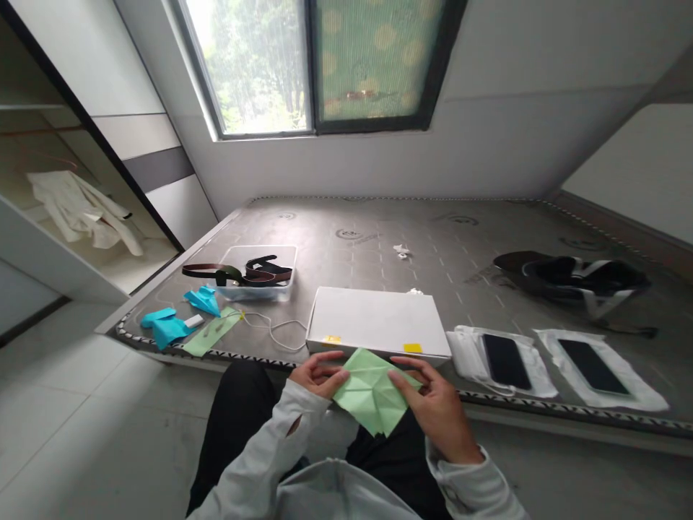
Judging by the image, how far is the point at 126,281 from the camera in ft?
3.97

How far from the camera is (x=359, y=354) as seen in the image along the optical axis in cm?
38.0

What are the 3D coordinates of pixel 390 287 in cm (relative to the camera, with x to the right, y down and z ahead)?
(16.2, 14.3, 92.8)

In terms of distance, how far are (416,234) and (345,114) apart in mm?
1049

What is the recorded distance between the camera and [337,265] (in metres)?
1.04

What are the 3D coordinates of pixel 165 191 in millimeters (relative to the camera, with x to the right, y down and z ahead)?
(-1147, -580, 1219)

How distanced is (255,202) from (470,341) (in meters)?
1.66

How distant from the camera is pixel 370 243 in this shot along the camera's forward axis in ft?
3.85

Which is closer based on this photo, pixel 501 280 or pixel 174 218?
pixel 501 280

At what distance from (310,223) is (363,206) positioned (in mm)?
432

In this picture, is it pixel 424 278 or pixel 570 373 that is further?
pixel 424 278

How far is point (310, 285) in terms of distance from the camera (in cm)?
91.7

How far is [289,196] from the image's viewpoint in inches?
66.32

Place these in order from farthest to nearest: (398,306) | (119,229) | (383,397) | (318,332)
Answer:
(119,229) → (398,306) → (318,332) → (383,397)

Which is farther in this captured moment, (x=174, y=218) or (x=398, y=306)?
(x=174, y=218)

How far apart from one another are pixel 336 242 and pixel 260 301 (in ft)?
1.86

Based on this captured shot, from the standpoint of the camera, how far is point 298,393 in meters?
0.31

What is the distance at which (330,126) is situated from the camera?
4.495 feet

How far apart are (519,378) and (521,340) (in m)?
0.13

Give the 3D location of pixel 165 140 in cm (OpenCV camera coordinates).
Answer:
(-110.9, -98.2, 115.9)

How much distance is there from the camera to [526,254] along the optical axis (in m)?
0.95

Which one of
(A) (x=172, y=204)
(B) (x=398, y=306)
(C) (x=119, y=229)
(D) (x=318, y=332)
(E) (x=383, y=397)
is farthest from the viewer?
(A) (x=172, y=204)

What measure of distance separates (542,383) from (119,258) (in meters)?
2.30
